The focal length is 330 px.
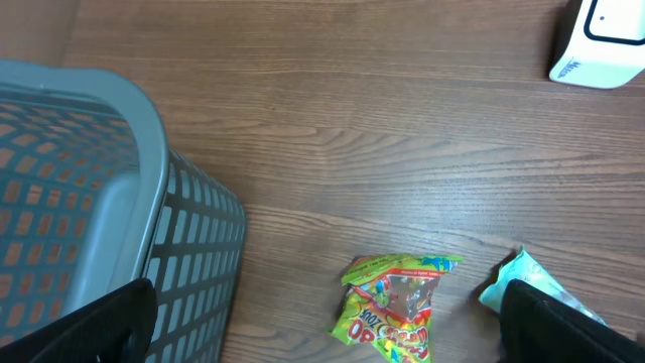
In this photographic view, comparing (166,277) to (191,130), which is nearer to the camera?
(166,277)

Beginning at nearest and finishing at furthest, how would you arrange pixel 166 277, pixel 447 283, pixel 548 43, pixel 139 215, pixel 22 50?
pixel 139 215 → pixel 166 277 → pixel 447 283 → pixel 548 43 → pixel 22 50

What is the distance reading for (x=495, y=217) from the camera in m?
0.423

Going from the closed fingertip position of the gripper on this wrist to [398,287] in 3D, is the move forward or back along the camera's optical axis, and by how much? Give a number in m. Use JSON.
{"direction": "forward", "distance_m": 0.287}

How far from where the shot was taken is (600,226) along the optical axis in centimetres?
40.2

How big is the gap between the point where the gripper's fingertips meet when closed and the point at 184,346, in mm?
266

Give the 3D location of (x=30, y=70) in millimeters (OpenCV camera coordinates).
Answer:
(-206, -79, 227)

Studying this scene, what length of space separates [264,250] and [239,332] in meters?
0.115

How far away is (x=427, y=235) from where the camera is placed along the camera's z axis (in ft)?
1.417

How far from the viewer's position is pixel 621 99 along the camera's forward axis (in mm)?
425

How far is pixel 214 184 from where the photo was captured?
33.4cm

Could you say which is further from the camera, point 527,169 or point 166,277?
point 527,169

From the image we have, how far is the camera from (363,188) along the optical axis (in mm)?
456

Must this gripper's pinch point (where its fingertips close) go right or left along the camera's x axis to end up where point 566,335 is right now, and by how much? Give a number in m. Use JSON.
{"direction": "right", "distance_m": 0.051}

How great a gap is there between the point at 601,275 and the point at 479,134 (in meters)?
0.224

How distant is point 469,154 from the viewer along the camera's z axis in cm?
44.2

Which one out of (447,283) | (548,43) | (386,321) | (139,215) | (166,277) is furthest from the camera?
(548,43)

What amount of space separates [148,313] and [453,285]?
411 mm

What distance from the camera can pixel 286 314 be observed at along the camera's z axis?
0.442 meters

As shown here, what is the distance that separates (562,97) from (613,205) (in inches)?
5.98

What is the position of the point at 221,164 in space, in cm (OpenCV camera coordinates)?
(-15.5, -2.6, 49.5)

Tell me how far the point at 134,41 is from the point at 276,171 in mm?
355

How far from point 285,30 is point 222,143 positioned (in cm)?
20.7

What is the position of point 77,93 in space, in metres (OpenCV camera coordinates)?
(-0.164, -0.059, 0.216)

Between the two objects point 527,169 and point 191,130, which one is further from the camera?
point 191,130

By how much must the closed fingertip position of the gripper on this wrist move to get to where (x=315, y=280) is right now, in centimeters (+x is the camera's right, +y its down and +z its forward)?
(-1.0, 10.0, 34.8)

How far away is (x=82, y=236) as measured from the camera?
46.3 cm
